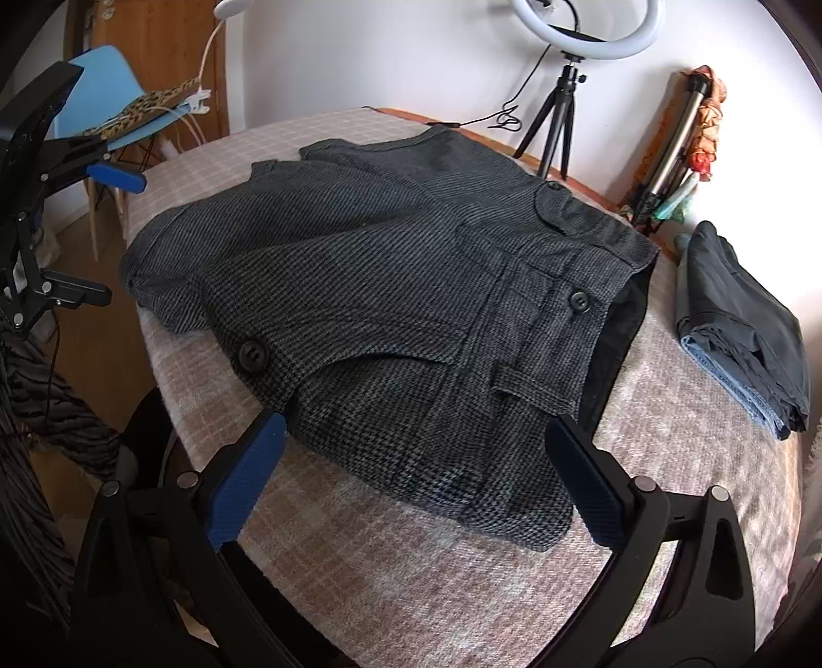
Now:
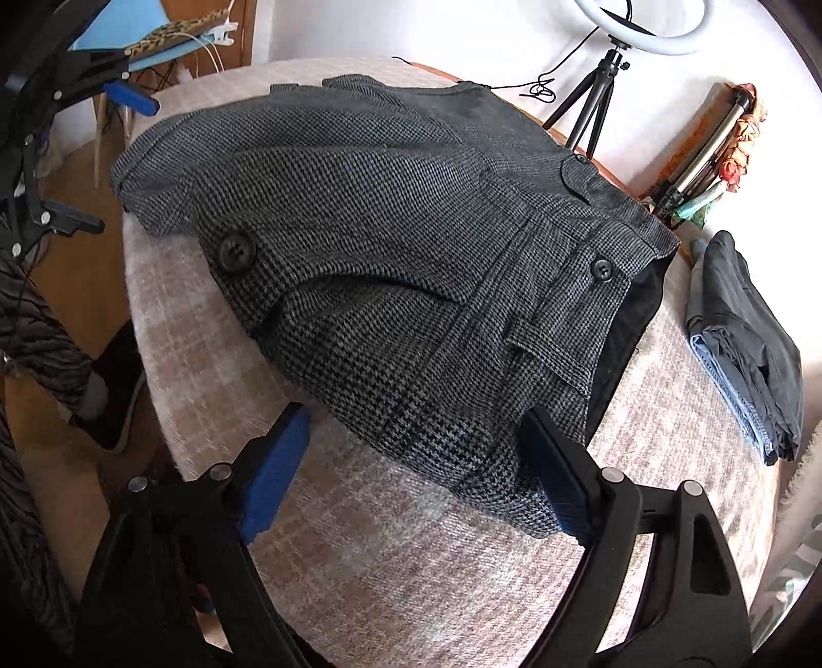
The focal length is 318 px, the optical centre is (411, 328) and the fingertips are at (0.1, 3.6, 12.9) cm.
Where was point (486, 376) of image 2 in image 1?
[477, 422]
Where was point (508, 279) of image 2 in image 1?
[490, 331]
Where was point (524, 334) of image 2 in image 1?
[509, 380]
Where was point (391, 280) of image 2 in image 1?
[385, 355]
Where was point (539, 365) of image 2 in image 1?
[525, 404]
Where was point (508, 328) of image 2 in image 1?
[493, 376]
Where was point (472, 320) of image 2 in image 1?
[460, 377]
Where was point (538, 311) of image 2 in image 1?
[520, 355]
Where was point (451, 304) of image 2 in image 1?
[440, 366]
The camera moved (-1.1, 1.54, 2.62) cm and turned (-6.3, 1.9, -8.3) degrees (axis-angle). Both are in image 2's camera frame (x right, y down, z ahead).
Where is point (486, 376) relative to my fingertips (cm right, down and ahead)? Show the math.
In image 1: (477, 422)
Lens distortion: small
Corrected for the turn = (477, 422) rotated by (6.3, -1.9, 8.3) degrees = (453, 392)
Parallax in x = 453 - 486 = -33 px
Pixels from centre = 453 - 411 = 42 px
Depth = (focal length * move right - pixels from centre * move ahead) / parallax = (318 * (-1.1) - 42 * 2.62) / (-33) = (-349.8 - 110.04) / (-33) = -459.84 / (-33) = 13.9 cm
Right of the camera ~ 3.4 cm
Down from the camera ~ 2.2 cm
Offset = (right, down, depth) - fingertips = (3.4, 2.2, 13.9) - (0.1, 3.6, 12.9) = (3.3, -1.4, 1.0) cm
Between the fingers? maybe
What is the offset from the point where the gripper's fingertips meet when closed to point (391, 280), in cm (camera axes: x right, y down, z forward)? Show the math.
In image 1: (385, 355)
Lens distortion: small
Corrected for the turn = (385, 355) rotated by (6.3, -1.9, 8.3) degrees = (373, 315)
Parallax in y = 315 - 280 = 35 px
Pixels from centre = 315 - 328 = -13 px
Depth = (focal length * move down - pixels from centre * move ahead) / parallax = (318 * 1.54 - (-13) * 2.62) / 35 = (489.72 - (-34.06)) / 35 = 523.78 / 35 = 15.0 cm
Right of the camera = (x - centre x) * depth / focal length = (391 - 411) * 15.0 / 318 = -0.9 cm
Down from the camera = (y - centre y) * depth / focal length = (280 - 328) * 15.0 / 318 = -2.3 cm
Offset = (right, down, depth) - fingertips = (-0.9, -2.3, 15.0) - (0.1, 3.6, 12.9) = (-1.0, -5.9, 2.1) cm
Between the fingers? no
